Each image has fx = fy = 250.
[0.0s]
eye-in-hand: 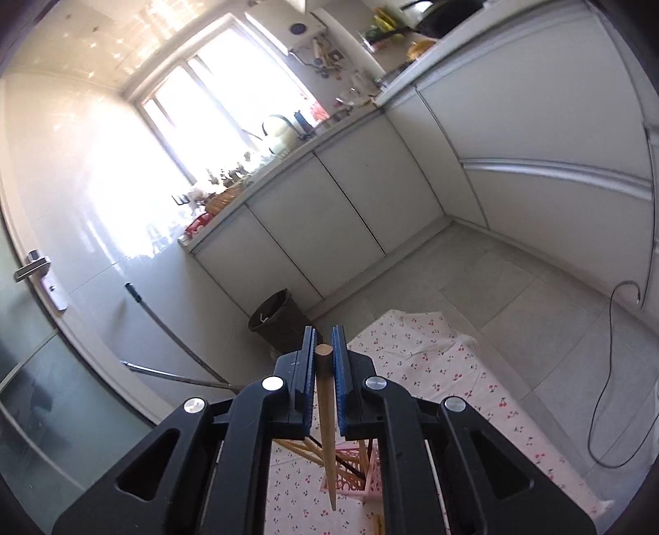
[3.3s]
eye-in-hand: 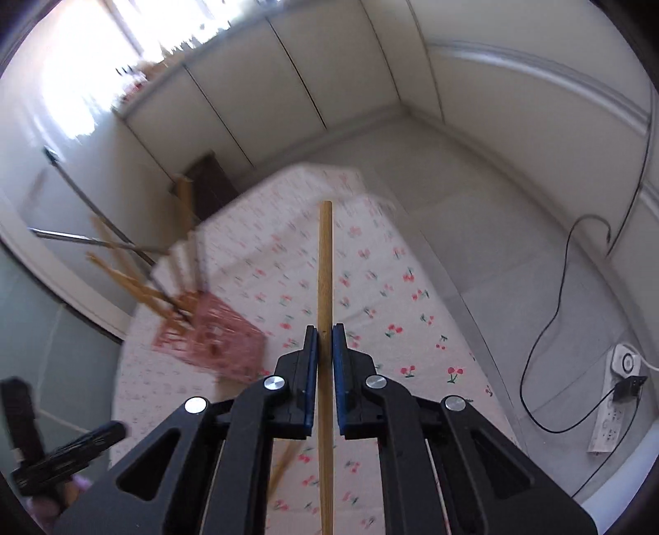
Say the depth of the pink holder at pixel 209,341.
21.6 cm
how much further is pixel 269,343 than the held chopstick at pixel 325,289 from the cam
16.1 cm
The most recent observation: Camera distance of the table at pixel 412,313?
24.5 cm
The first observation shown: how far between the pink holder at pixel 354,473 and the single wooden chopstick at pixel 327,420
26.3 cm
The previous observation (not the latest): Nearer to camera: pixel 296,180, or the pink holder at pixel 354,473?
the pink holder at pixel 354,473
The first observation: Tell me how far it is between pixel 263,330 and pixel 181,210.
92.9 cm
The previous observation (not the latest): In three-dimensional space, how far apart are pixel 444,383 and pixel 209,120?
205.5 cm
